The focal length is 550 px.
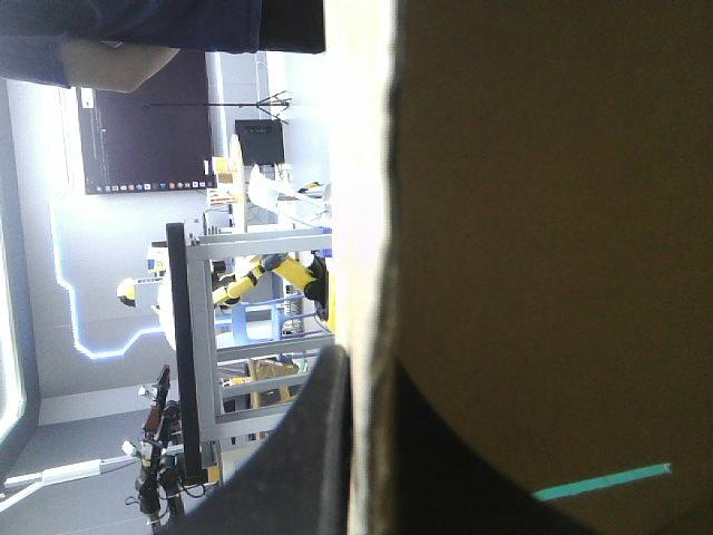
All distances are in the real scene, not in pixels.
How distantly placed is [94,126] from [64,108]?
0.244m

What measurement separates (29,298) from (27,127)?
4.345 ft

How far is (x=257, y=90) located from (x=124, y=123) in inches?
41.05

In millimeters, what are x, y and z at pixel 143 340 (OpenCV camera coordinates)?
(-1733, 835, 4595)

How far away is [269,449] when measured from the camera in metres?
0.078

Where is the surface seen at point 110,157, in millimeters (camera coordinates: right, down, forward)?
(-1847, -630, 4248)

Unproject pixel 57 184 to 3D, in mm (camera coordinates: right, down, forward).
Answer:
(-2271, -428, 4286)

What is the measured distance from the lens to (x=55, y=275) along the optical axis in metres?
4.390

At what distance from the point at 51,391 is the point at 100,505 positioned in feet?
5.188

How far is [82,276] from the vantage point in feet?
14.497

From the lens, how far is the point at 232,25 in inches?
34.36

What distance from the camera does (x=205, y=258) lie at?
3.406 ft

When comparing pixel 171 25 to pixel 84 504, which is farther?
pixel 84 504

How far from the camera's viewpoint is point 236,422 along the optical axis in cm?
107.0

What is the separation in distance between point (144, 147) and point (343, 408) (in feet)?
14.925

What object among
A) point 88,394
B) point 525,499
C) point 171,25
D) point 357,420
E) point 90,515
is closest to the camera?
point 525,499

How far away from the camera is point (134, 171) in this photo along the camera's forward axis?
429.7cm

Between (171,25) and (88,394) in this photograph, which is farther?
(88,394)

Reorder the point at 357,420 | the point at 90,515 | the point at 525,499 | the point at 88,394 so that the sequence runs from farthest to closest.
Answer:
the point at 88,394
the point at 90,515
the point at 357,420
the point at 525,499

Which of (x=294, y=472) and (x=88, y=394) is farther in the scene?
(x=88, y=394)

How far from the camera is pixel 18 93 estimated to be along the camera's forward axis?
415.0cm

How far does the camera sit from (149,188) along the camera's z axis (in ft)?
14.305

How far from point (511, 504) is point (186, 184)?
4.556 meters
